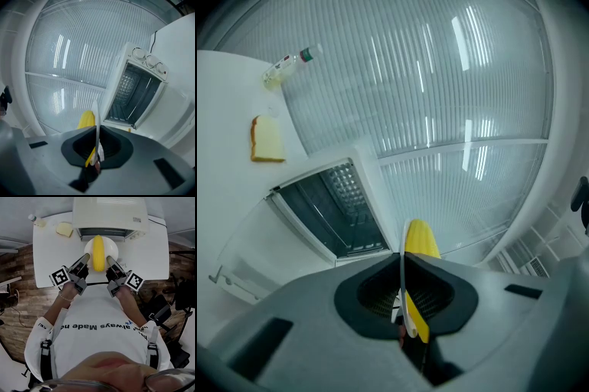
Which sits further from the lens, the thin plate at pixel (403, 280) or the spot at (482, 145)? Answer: spot at (482, 145)
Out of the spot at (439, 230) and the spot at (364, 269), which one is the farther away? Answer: spot at (439, 230)
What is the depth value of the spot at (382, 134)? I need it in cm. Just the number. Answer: 42.9
